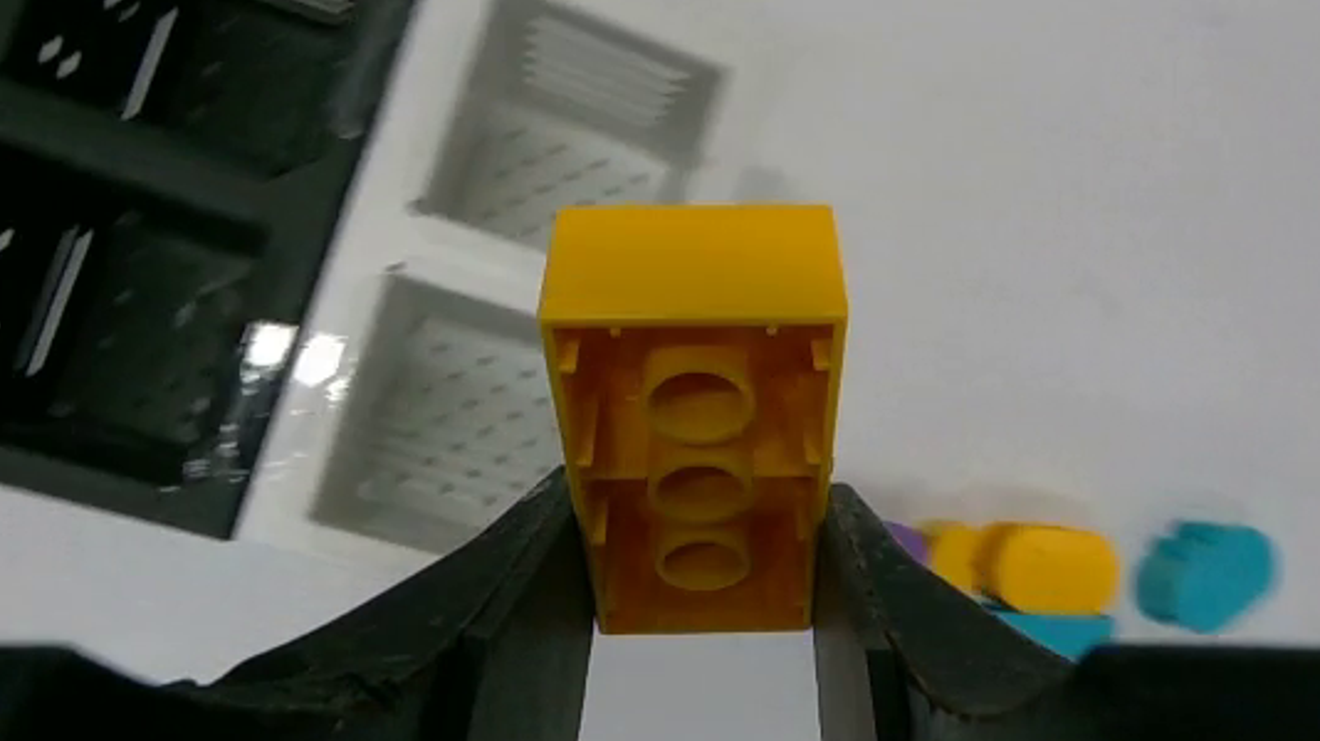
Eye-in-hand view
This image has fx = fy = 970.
What's the actual width across the yellow-orange lego at (693,317), in centimeters? Reply in plain English.
To fit around the yellow-orange lego at (693,317), the fingers should spread 3.1 centimeters.
Is it the white container at (461,253) or the yellow-orange lego at (693,317) that's closer to the camera? Reply in plain English.
From the camera's viewpoint, the closer of the white container at (461,253) and the yellow-orange lego at (693,317) is the yellow-orange lego.
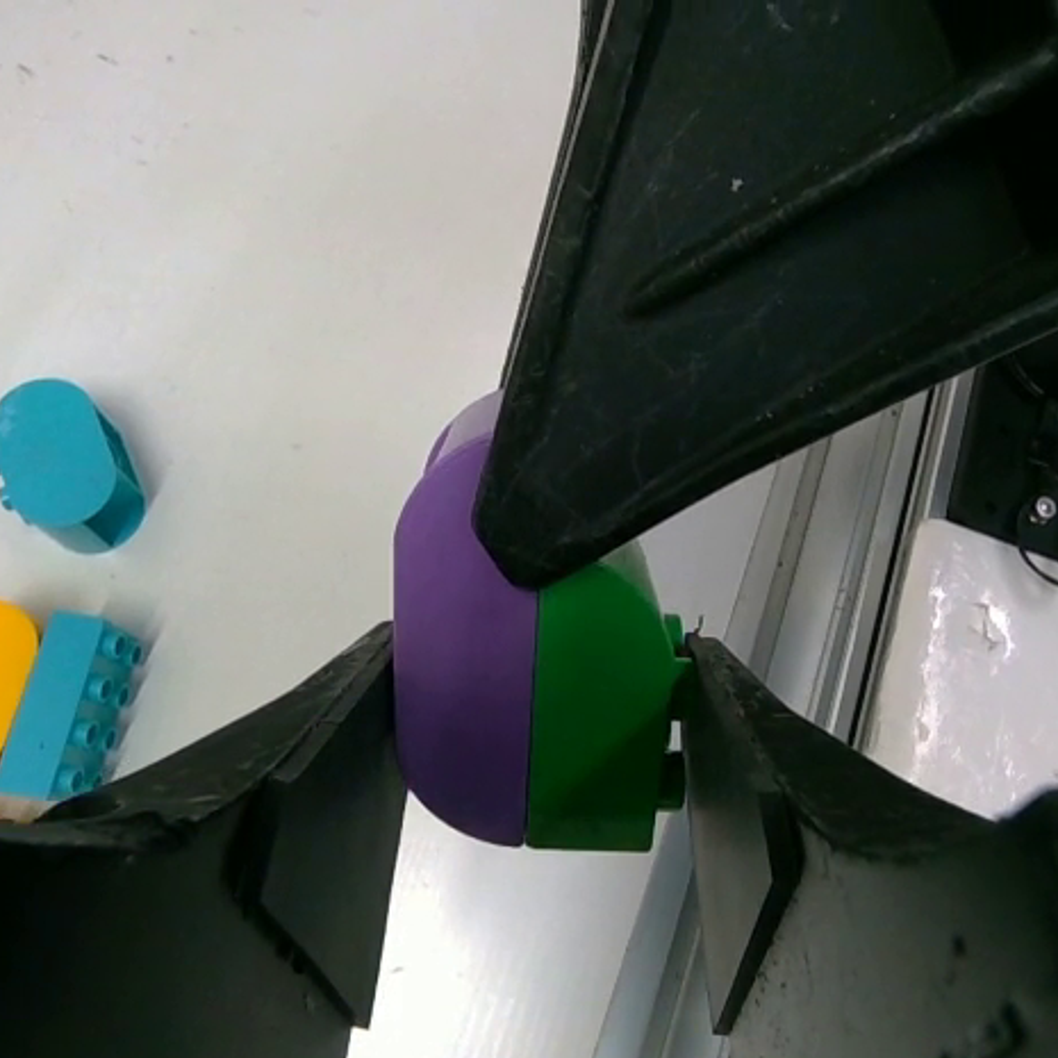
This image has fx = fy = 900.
Is it the rounded teal brick at (62,467) or the purple brick at (460,681) that's closer to the camera? Reply in plain English.
From the camera's viewpoint, the closer of the rounded teal brick at (62,467) and the purple brick at (460,681) is the purple brick.
